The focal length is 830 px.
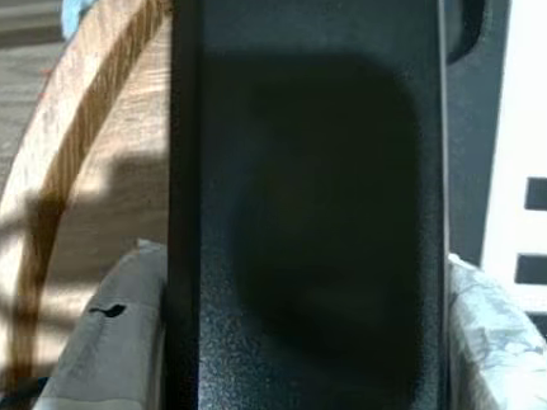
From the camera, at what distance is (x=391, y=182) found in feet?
0.38

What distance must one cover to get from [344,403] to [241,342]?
0.02 meters

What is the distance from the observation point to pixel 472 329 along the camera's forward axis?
0.11m

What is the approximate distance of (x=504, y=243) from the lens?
0.634ft

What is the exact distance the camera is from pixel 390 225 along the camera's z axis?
0.11 meters

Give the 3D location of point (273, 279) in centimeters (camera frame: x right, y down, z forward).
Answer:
(0.0, 1.0, 11.1)

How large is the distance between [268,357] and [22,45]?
2.576 ft

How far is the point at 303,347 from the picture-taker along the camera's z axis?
110mm

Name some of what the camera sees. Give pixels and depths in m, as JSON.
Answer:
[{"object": "phone handset", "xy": [307, 231], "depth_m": 0.113}]

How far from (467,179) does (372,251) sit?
0.274 feet

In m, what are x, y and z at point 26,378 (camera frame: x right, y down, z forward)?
(-0.067, 0.047, 0.213)

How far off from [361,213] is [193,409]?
0.115 feet

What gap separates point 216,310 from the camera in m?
0.11

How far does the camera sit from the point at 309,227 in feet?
0.37

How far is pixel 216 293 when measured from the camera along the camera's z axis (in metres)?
0.11
